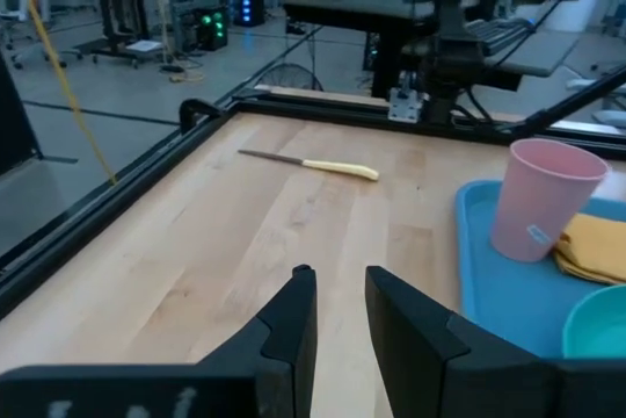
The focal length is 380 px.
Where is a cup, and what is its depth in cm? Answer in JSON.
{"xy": [557, 187], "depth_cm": 32.6}
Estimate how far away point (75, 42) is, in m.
4.172
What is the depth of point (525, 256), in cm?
38.2
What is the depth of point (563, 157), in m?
0.370
